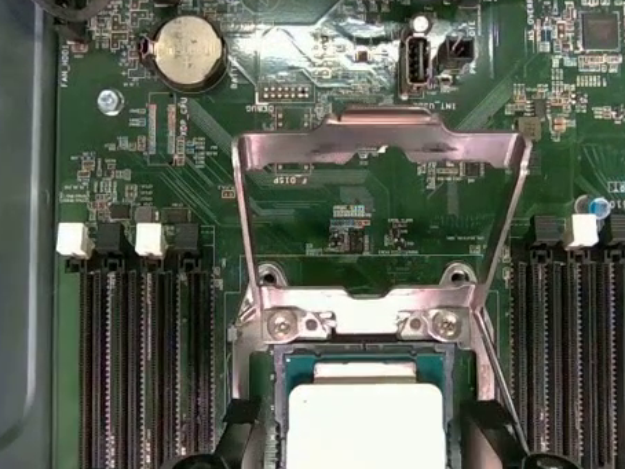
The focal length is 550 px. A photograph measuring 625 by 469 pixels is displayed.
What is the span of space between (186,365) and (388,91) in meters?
0.099

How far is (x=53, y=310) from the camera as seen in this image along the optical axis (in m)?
0.159

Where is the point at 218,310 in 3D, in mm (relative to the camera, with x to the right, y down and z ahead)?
(-27, 22, 161)

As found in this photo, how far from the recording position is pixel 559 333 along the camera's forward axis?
0.156 metres

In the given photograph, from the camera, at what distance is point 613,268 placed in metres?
0.152

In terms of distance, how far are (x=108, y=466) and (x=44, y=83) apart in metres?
0.112

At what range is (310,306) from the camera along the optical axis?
0.154 metres

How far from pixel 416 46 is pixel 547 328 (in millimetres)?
89

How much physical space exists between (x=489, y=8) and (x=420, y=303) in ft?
0.296

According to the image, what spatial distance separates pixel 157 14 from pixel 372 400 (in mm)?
128

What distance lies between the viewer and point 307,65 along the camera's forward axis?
159 mm

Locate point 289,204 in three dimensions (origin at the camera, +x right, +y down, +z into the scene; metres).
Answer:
(-0.007, -0.009, 0.160)

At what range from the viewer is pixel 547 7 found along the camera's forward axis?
15.7 centimetres

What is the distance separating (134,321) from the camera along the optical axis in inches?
6.26

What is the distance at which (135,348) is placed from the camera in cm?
15.9

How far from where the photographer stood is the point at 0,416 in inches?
5.60

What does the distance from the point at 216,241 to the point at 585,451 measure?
12.2 cm

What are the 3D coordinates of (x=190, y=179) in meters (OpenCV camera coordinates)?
(-0.036, -0.016, 0.161)
